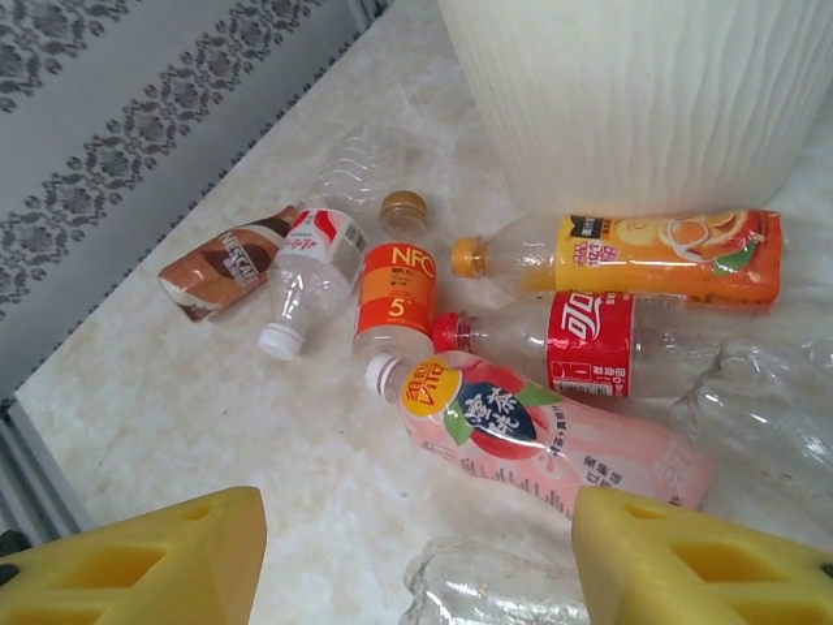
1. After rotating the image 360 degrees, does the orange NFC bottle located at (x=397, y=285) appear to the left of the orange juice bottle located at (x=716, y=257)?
yes
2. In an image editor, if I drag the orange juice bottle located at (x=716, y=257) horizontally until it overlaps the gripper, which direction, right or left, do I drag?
left
